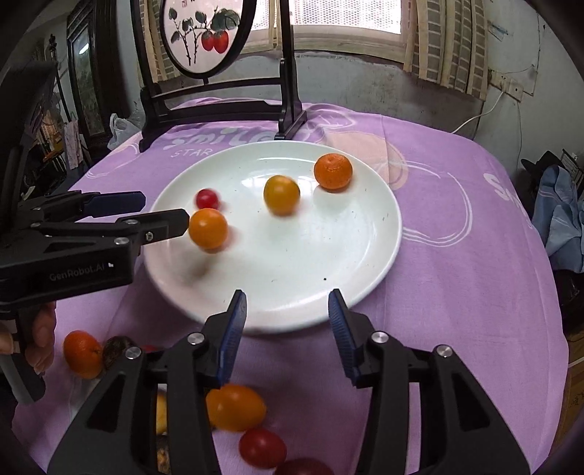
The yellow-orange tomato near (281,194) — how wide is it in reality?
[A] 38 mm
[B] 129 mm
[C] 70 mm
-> A
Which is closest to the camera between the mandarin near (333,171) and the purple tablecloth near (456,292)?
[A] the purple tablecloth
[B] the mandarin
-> A
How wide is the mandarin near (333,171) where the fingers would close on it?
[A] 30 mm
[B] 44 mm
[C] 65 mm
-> B
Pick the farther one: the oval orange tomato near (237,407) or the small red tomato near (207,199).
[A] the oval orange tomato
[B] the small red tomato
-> B
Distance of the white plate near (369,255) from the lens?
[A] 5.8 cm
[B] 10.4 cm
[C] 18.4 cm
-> C
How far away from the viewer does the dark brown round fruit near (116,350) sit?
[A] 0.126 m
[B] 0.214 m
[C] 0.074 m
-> A
